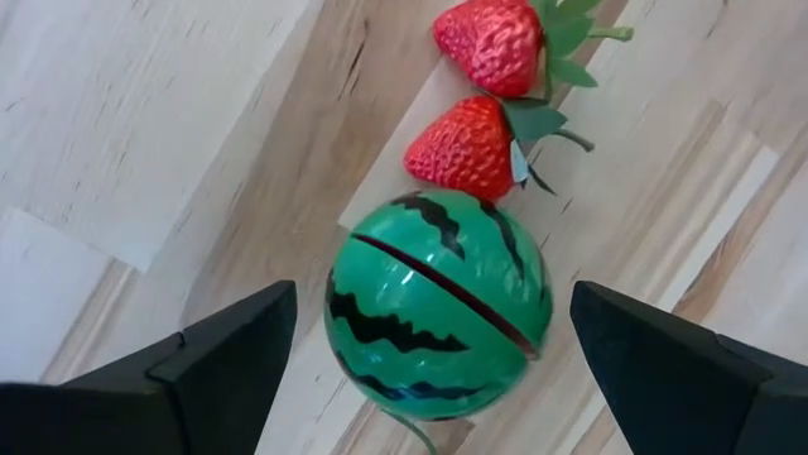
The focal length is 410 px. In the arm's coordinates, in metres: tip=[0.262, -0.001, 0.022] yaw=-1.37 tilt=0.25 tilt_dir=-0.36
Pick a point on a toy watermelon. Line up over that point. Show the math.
Toy watermelon: pixel (434, 310)
Where the gripper would land: (444, 303)
Gap right in the picture ≈ -0.006 m
Gap up in the picture ≈ 0.004 m
Picture right, in the arm's axes = (cos(yaw), sin(yaw)) = (cos(-1.37), sin(-1.37)) = (0.199, -0.980)
Picture up, in the arm's axes = (-sin(yaw), cos(yaw)) = (0.980, 0.199)
Move = gap right × picture right + gap up × picture up = -0.006 × (0.199, -0.980) + 0.004 × (0.980, 0.199) = (0.003, 0.007) m
Target = tip + move = (0.262, -0.001) + (0.003, 0.007) = (0.265, 0.006) m
Length of the move = √(0.003² + 0.007²) = 0.008 m
Lined up already (within 0.02 m)? 0.008 < 0.02, so yes
